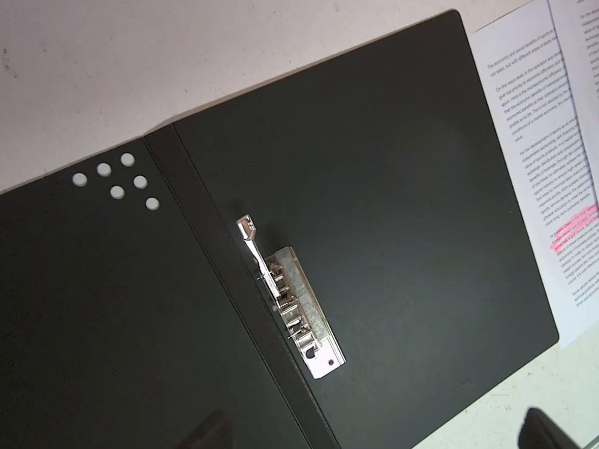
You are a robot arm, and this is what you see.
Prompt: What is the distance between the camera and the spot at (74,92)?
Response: 9.9 inches, roughly.

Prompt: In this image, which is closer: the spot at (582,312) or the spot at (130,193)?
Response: The spot at (130,193) is the nearer one.

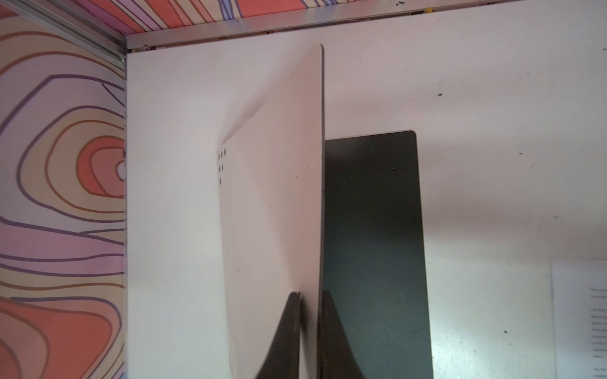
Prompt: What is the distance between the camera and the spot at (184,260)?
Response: 12.0 inches, roughly.

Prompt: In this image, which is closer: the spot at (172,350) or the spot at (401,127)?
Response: The spot at (401,127) is the nearer one.

